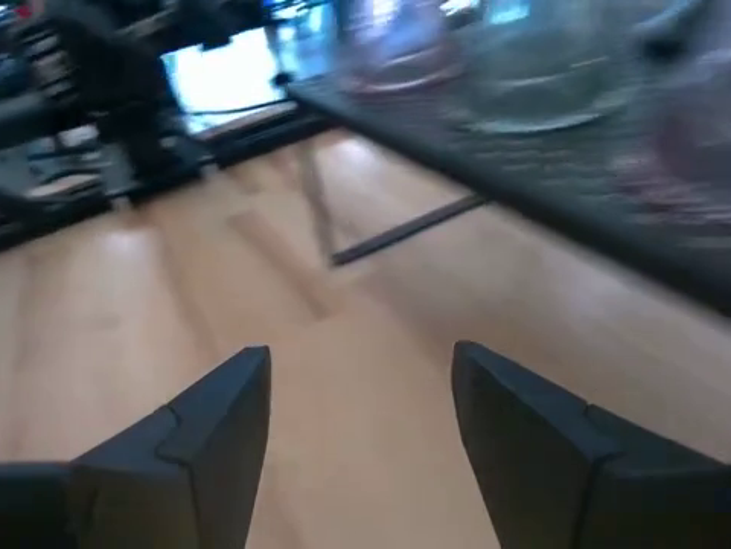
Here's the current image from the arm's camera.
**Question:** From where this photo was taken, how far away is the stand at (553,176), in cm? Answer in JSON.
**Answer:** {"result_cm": 17.0}

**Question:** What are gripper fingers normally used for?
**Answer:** They are used for grasping and holding objects.

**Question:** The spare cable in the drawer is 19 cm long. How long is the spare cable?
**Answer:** The spare cable is 19 cm long.

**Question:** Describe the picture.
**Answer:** Two dark gripper fingers reach over a light wooden surface, with clear glass-like containers on a dark raised rack at the right and blurry dark equipment at the back left.

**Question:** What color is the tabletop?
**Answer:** The tabletop is a light wood brown.

